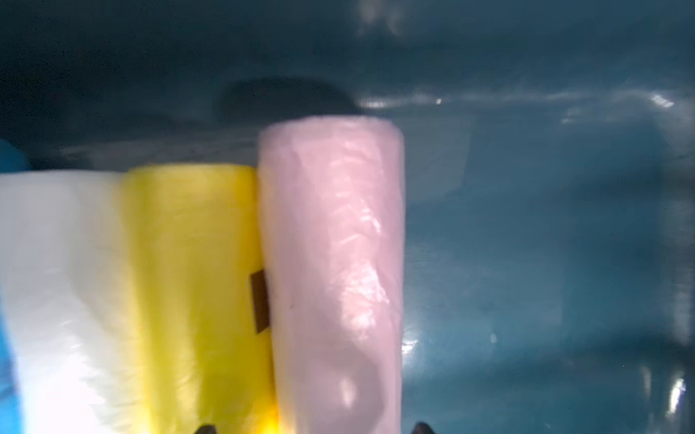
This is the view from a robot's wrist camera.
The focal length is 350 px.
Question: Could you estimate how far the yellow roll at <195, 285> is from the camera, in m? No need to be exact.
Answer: 0.10 metres

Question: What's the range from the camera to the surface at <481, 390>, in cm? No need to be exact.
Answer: 16 centimetres

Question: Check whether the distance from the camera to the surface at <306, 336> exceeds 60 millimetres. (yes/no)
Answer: yes

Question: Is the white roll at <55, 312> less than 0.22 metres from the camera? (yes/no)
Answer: yes

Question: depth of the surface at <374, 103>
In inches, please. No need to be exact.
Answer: 6 inches

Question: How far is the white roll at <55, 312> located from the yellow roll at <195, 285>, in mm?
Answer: 41 millimetres

